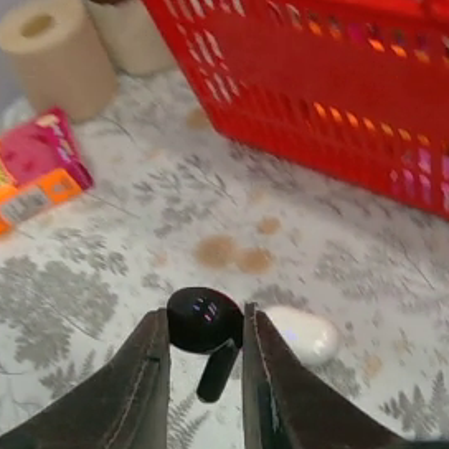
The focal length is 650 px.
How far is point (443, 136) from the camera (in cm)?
45.6
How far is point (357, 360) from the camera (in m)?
0.499
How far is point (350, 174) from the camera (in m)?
0.576
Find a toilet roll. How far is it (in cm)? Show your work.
Position in the image: (50, 43)
Edge pixels: (29, 2), (85, 120)
Size in the image = sqrt((85 - 29)^2 + (120 - 2)^2) = 131 px
Actual size ≈ 14.3 cm
Distance from the camera = focal length * actual size / size in the image = 650 * 14.3 / 131 = 71.0 cm
